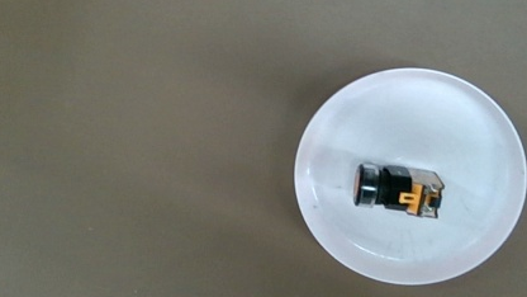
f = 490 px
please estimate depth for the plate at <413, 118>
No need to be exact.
The plate at <413, 118> has a depth from the camera of 0.40 metres.

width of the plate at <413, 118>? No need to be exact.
The width of the plate at <413, 118> is 0.19 metres.

